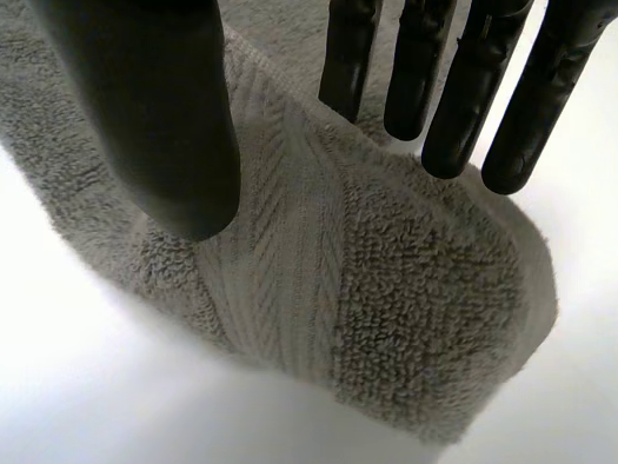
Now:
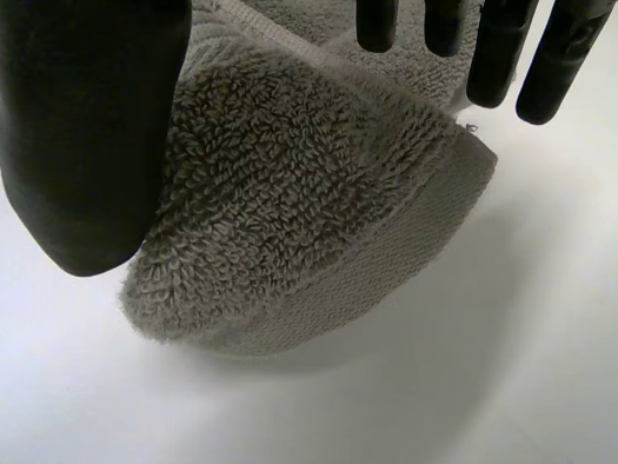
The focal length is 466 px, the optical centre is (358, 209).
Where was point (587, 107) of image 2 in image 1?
out of view
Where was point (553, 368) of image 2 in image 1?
out of view
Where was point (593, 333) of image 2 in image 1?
out of view
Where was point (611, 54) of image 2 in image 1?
out of view
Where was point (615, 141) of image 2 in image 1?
out of view
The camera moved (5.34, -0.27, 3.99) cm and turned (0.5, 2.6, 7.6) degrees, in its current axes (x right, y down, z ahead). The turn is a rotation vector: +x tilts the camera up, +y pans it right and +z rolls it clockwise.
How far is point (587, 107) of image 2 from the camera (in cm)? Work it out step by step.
In image 1: out of view, so can't triangulate
Depth by eye: about 29.1 cm
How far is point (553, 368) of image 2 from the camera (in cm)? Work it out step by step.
In image 1: out of view, so can't triangulate
Depth by eye: about 17.0 cm
